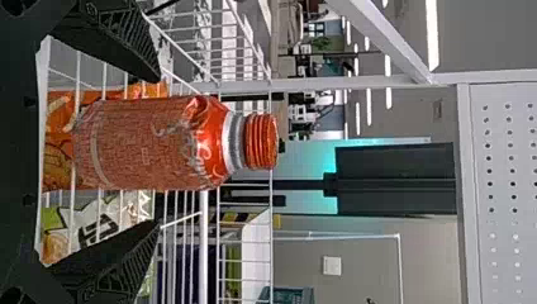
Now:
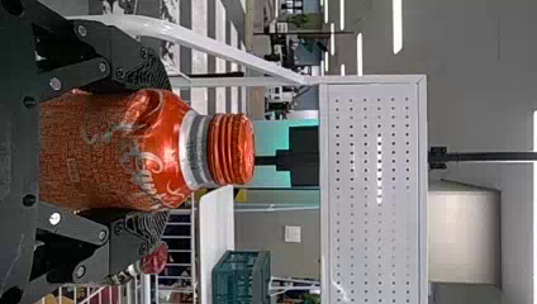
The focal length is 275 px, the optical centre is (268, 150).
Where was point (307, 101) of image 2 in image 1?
[329, 122]
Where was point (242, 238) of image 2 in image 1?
[277, 270]
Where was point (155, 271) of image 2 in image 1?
out of view
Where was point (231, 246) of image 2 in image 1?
[269, 280]
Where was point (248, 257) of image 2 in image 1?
[289, 296]
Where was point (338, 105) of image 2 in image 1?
[486, 113]
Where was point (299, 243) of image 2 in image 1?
[339, 277]
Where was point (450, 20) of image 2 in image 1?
[498, 33]
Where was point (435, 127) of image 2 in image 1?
hidden
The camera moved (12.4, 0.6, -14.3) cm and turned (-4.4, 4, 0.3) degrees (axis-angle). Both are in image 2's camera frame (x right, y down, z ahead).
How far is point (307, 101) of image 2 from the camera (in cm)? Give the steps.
Same point in image 1: (329, 122)
Lens distortion: small
Corrected for the turn = (329, 122) rotated by (4.4, -4, -0.3) degrees = (309, 101)
Shift in x = 309 - 307 = 2 px, too small to triangulate
Estimated depth ~ 818.8 cm
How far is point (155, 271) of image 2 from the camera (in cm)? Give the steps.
Same point in image 1: out of view, so can't triangulate
Estimated depth ~ 32.3 cm
